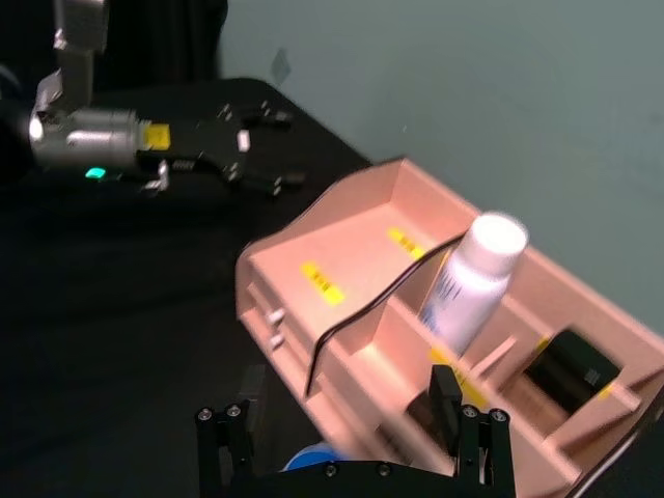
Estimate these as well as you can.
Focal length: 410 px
> Could you estimate how far point (541, 286) is from the camera (millimetres)? Digits only.
331
> Could you estimate how far point (607, 220) is from the camera (millimetres)? Digits only.
423
> Could you estimate how far point (44, 292) is from the camera (millimetres)? Digits only.
391
> Could you estimate how far point (63, 149) is from the camera (millimetres)? Digits only.
326
> Could you estimate how far point (46, 50) is from the camera (millimetres)? Digits only.
814
> Could you estimate how far point (252, 237) is from the camera (millimetres)? Digits only.
496
> How far away does point (514, 188) sit from the point where this was shot (millimetres)? Digits only.
496
